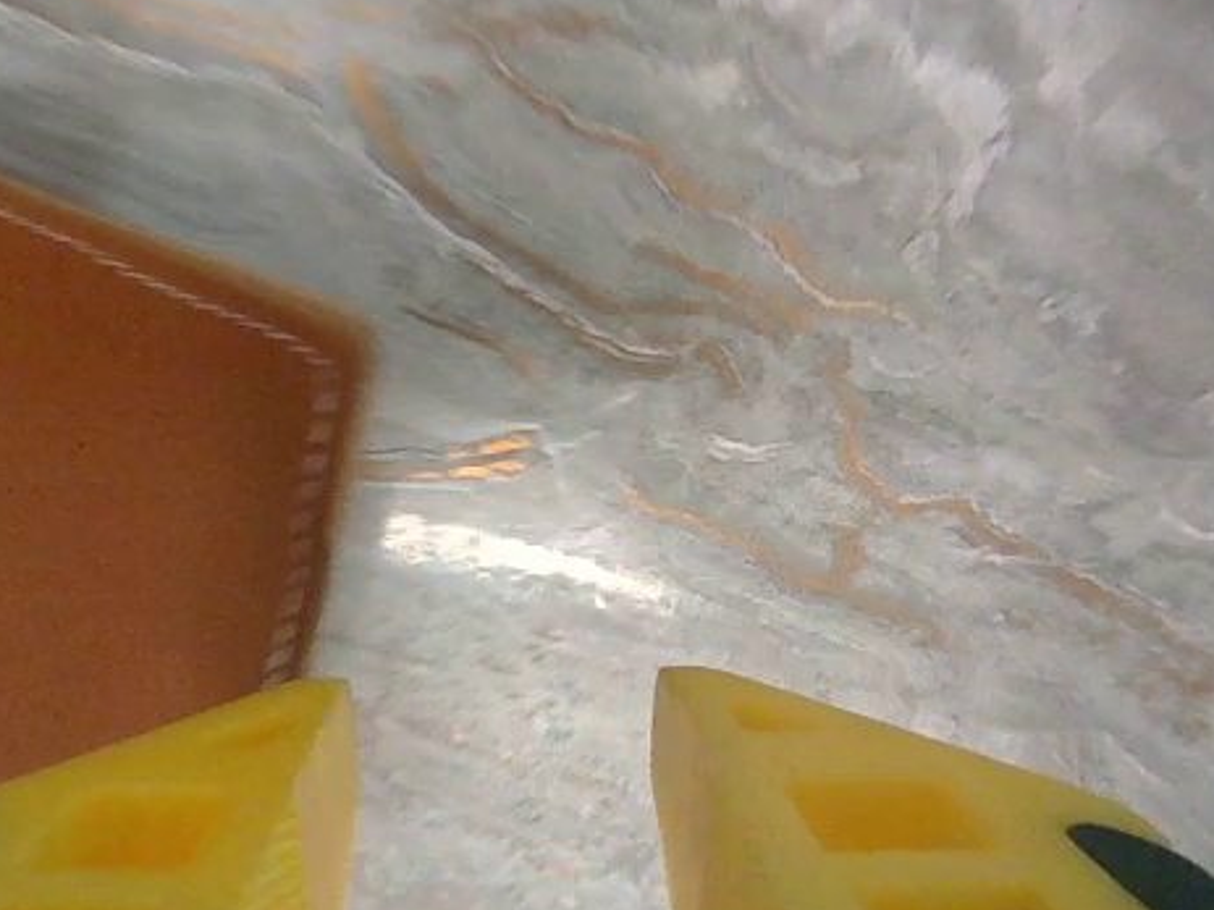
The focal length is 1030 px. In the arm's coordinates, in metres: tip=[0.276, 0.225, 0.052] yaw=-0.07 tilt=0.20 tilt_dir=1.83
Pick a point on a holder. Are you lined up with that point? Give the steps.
Holder: at (100, 496)
Where the gripper would land: (522, 529)
Offset right in the picture ≈ -0.055 m
Offset up in the picture ≈ 0.006 m
Picture right, in the arm's axes = (cos(yaw), sin(yaw)) = (cos(-0.07), sin(-0.07)) = (0.998, -0.070)
Picture up, in the arm's axes = (-sin(yaw), cos(yaw)) = (0.070, 0.998)
Move = offset right × picture right + offset up × picture up = -0.055 × (0.998, -0.070) + 0.006 × (0.070, 0.998) = (-0.054, 0.010) m
New position = tip + move = (0.276, 0.225) + (-0.054, 0.010) = (0.222, 0.235) m
Length of the move = √((-0.054)² + 0.010²) = 0.055 m
Lined up (within 0.02 m)? 0.055 ≥ 0.02, so no
